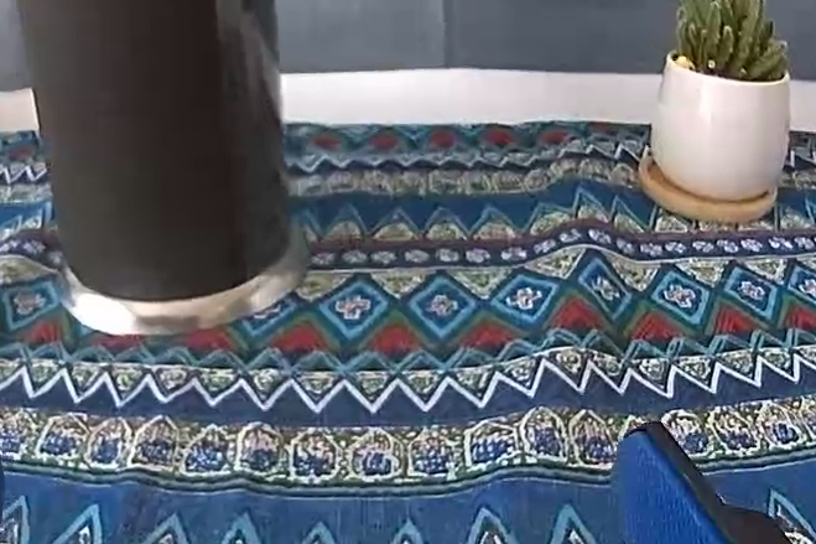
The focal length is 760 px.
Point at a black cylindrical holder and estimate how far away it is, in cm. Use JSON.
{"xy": [157, 102], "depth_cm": 28.2}
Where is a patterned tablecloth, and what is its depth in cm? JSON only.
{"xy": [547, 387], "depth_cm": 25.3}
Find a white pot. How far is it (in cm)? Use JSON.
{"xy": [721, 127], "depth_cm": 34.0}
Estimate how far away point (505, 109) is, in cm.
58.6
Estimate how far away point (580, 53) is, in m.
0.556
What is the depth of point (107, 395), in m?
0.272
